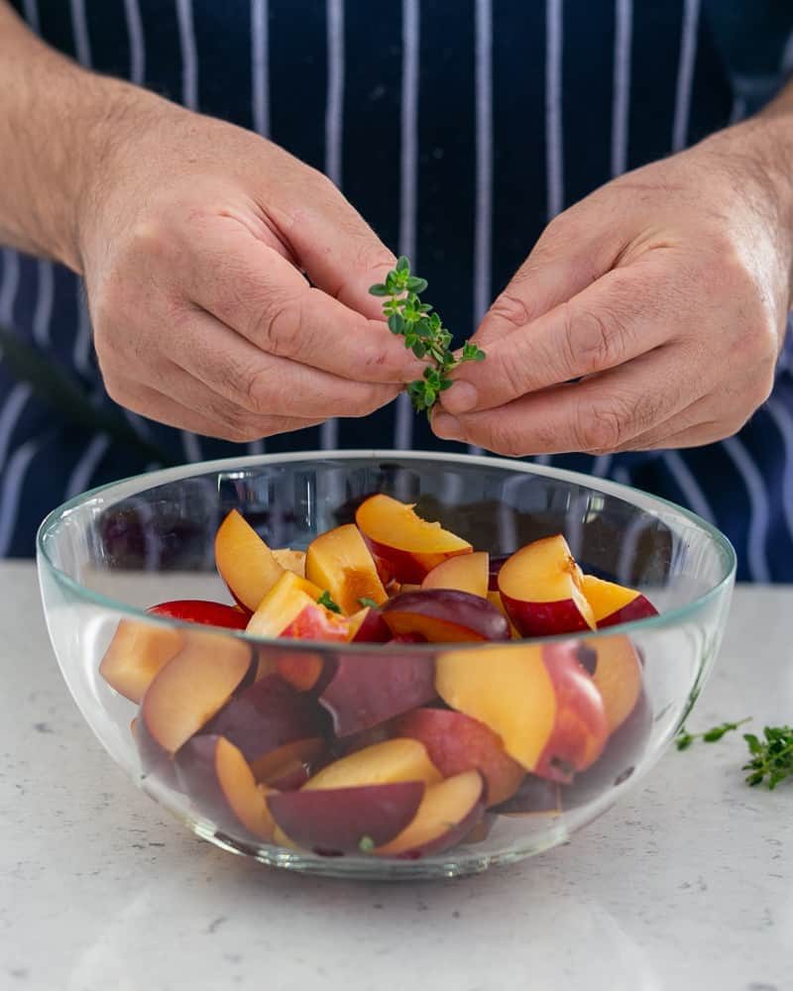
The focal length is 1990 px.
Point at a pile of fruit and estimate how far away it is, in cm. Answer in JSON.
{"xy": [378, 693], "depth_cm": 58.8}
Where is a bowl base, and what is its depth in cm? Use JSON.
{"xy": [376, 867], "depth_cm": 62.1}
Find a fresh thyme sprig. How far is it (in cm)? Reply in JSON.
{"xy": [420, 334], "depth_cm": 68.0}
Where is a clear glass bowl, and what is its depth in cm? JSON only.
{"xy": [320, 495], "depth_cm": 79.5}
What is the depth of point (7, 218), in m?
0.983
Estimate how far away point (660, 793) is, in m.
0.730
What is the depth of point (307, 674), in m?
0.586
